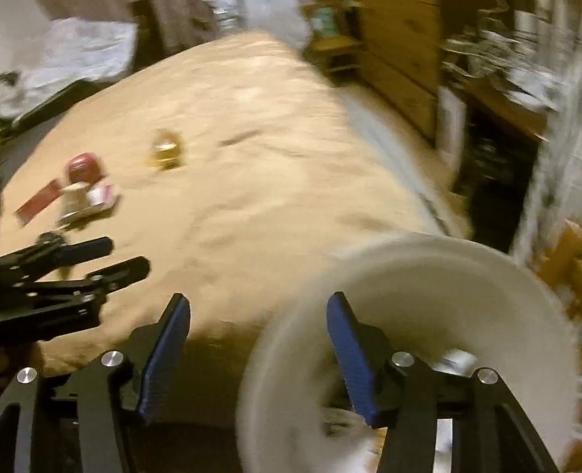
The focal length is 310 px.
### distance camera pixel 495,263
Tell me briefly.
Somewhere near 0.214 m.

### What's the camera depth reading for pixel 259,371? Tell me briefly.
Pixel 259,371 sits about 0.191 m away.

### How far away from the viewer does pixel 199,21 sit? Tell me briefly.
Approximately 1.945 m.

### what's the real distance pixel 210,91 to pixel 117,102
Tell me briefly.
About 0.512 m apart.

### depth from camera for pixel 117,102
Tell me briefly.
Roughly 0.909 m.

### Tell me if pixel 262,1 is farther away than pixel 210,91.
Yes

